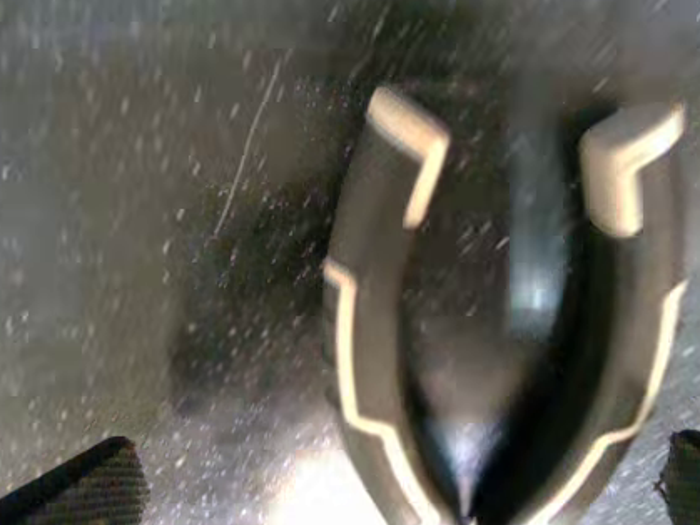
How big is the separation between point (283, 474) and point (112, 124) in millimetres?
82

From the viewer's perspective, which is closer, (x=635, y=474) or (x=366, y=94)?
(x=366, y=94)

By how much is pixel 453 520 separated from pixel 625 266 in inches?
2.54

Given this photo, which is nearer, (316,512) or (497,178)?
(497,178)

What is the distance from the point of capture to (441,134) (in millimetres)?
83

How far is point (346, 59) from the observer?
96mm

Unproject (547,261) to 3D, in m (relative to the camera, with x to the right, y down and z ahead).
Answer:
(0.040, 0.000, 0.107)

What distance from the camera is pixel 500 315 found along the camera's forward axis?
110mm

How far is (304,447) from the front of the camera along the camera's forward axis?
0.12 m

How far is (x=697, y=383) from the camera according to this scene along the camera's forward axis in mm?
118

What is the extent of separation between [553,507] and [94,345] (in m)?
0.10

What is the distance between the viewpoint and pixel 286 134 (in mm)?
100

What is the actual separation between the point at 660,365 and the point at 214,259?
88 millimetres

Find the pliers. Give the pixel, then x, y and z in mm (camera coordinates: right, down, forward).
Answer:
(371, 353), at (4, 16, 96)

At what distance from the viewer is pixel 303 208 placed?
0.10 m

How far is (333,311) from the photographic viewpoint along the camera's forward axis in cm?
9.4

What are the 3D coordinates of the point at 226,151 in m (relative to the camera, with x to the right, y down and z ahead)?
(-0.022, -0.020, 0.101)
